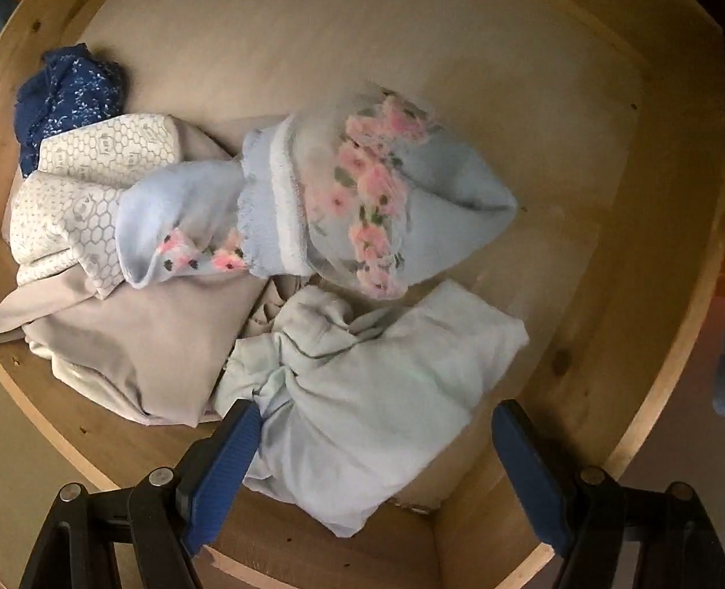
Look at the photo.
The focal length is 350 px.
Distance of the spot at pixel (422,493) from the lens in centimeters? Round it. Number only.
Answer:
18
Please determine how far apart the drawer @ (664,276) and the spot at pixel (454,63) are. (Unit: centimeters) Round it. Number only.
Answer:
13
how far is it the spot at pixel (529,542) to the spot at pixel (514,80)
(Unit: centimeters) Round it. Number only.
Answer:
20
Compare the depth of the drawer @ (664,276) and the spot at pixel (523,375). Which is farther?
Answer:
spot at pixel (523,375)
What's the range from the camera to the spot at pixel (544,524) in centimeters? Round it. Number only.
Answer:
7
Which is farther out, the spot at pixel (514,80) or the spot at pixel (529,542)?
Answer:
spot at pixel (514,80)
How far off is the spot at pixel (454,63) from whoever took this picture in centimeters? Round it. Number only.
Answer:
14
